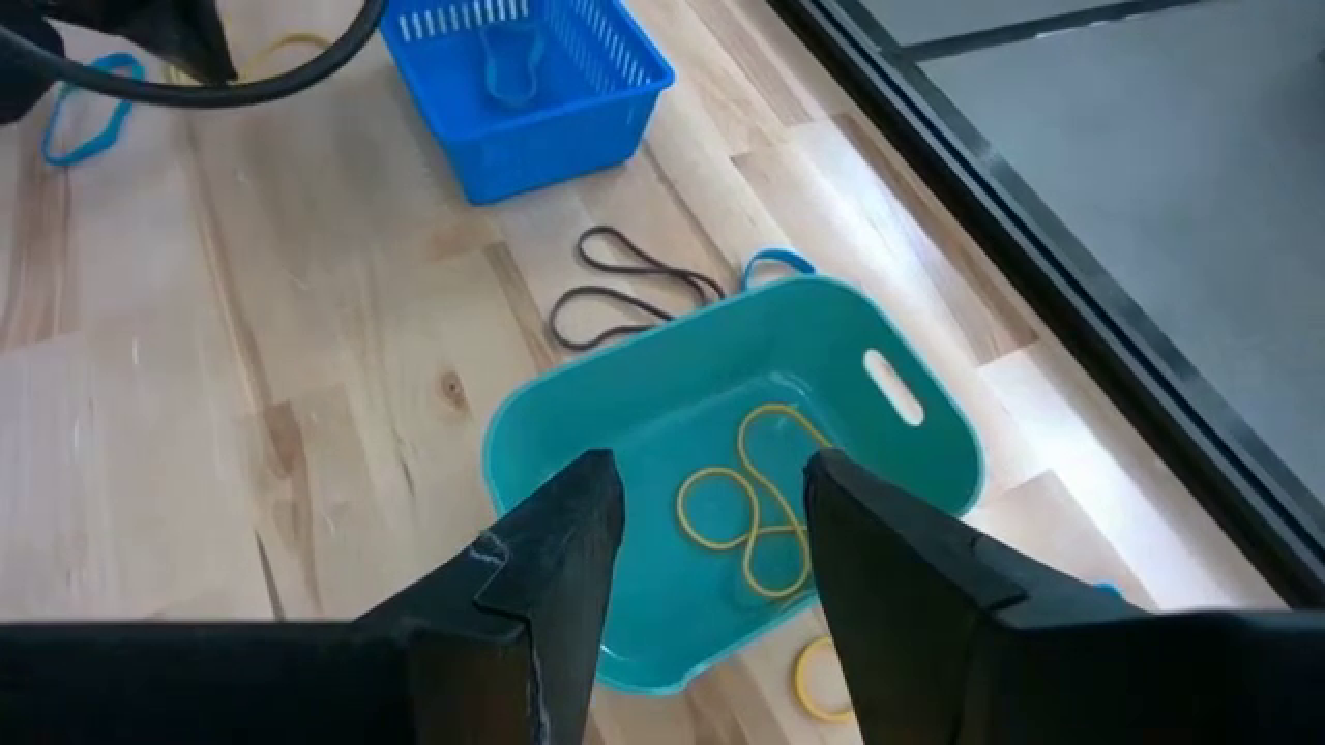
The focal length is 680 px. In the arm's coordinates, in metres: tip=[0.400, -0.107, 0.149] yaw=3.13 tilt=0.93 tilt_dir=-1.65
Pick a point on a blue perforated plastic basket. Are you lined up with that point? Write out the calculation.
Blue perforated plastic basket: at (541, 75)
Where the gripper would land, going straight down: (654, 650)
Error right in the picture ≈ -0.066 m
Error up in the picture ≈ 0.302 m
Picture right, in the arm's axes = (cos(yaw), sin(yaw)) = (cos(3.13), sin(3.13)) = (-1.000, 0.012)
Picture up, in the arm's axes = (-sin(yaw), cos(yaw)) = (-0.012, -1.000)
Move = error right · picture right + error up · picture up = -0.066 · (-1.000, 0.012) + 0.302 · (-0.012, -1.000) = (0.062, -0.303) m
Goal = tip + move = (0.400, -0.107) + (0.062, -0.303) = (0.462, -0.410) m
Length of the move = √(0.062² + (-0.303)²) = 0.309 m
Lined up (within 0.02 m)? 0.309 ≥ 0.02, so no
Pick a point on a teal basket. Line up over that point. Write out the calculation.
Teal basket: at (651, 400)
Where the gripper would land, going straight down: (654, 650)
Error right in the picture ≈ -0.003 m
Error up in the picture ≈ 0.089 m
Picture right, in the arm's axes = (cos(yaw), sin(yaw)) = (cos(3.13), sin(3.13)) = (-1.000, 0.012)
Picture up, in the arm's axes = (-sin(yaw), cos(yaw)) = (-0.012, -1.000)
Move = error right · picture right + error up · picture up = -0.003 · (-1.000, 0.012) + 0.089 · (-0.012, -1.000) = (0.002, -0.089) m
Goal = tip + move = (0.400, -0.107) + (0.002, -0.089) = (0.402, -0.196) m
Length of the move = √(0.002² + (-0.089)²) = 0.089 m
Lined up before the move (within 0.02 m)? 0.089 ≥ 0.02, so no
